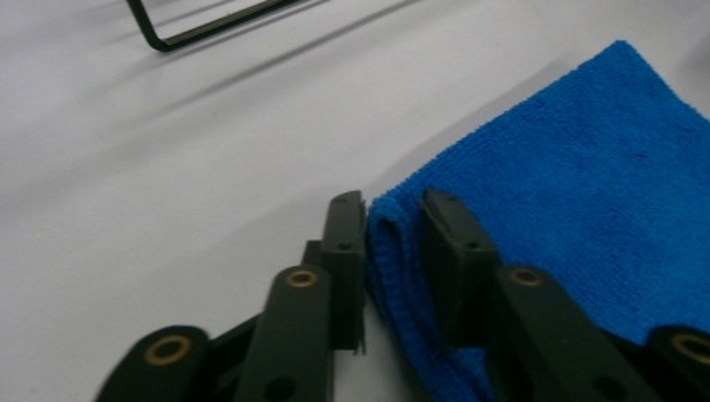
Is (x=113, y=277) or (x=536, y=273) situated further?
(x=113, y=277)

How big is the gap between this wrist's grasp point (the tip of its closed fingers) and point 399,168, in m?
0.024

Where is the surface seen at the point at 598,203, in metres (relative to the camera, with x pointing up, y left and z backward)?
(-0.001, -0.076, -0.112)

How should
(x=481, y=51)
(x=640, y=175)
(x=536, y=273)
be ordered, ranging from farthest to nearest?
(x=481, y=51), (x=640, y=175), (x=536, y=273)

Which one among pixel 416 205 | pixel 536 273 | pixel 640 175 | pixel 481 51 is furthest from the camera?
pixel 481 51

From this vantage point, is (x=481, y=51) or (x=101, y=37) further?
(x=481, y=51)

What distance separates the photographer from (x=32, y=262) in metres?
0.096

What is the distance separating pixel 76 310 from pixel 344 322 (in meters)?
0.072

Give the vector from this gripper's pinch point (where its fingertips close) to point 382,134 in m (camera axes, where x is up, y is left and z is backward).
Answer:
(0.031, 0.000, -0.020)

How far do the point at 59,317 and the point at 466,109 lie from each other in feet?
0.482

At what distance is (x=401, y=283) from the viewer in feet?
0.291

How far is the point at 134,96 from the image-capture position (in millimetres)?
123

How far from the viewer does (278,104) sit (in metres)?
0.131

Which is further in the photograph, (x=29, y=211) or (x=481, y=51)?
(x=481, y=51)

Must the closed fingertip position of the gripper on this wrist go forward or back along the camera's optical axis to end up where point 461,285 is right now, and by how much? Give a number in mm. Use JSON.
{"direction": "back", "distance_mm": 39}

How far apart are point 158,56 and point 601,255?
0.524ft

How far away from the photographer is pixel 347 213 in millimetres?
86

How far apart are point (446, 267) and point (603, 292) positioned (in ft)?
0.169

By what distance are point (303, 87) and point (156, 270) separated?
0.080m

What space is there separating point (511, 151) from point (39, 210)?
14.1cm

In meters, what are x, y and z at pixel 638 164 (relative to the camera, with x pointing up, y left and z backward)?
(0.012, -0.100, -0.126)

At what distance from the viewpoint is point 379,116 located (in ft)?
0.446

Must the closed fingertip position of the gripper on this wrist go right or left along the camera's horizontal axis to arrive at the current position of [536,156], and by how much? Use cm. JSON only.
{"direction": "right", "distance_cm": 4.9}

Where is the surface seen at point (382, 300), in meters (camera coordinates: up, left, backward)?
(-0.024, -0.007, -0.087)

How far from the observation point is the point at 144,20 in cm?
11.8

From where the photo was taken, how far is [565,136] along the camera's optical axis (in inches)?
4.95

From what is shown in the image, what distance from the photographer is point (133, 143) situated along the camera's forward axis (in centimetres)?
11.5
